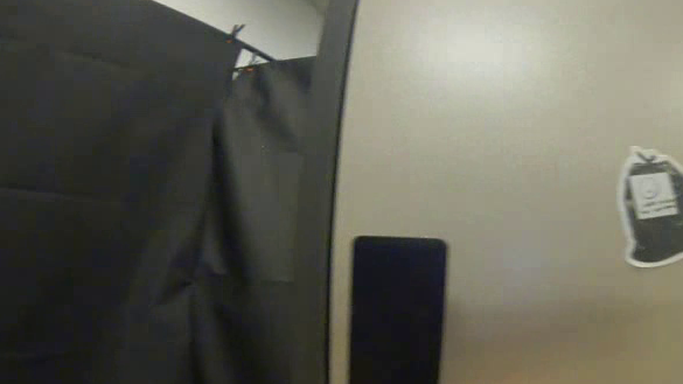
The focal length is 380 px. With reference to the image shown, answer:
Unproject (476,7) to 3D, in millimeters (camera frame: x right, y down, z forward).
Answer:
(62, -111, 160)

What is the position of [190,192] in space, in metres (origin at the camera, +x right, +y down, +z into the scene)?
(-0.263, -0.010, 0.617)

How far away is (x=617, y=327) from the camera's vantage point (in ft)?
0.338

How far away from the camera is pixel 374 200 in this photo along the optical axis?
0.152m

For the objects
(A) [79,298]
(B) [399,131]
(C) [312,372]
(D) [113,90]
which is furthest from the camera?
(D) [113,90]

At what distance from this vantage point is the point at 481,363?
0.390 ft

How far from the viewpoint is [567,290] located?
4.52 inches

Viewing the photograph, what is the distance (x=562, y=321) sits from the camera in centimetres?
11.2

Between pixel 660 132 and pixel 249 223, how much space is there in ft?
1.655

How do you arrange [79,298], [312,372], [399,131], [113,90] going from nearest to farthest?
[312,372], [399,131], [79,298], [113,90]

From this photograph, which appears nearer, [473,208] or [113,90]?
[473,208]

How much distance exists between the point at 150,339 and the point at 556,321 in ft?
1.974

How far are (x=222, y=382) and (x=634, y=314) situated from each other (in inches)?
21.86

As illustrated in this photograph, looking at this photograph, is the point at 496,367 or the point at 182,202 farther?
the point at 182,202

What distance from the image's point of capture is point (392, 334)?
103mm

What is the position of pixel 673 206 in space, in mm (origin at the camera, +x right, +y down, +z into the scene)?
(130, -3, 105)

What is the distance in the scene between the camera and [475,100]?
14.7 cm

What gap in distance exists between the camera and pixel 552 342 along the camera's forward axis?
11.1 centimetres

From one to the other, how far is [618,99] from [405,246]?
120mm

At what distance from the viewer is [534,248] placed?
0.124 metres

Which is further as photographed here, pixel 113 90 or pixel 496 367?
pixel 113 90

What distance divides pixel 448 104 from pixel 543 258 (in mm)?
82

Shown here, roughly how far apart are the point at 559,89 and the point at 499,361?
0.430ft
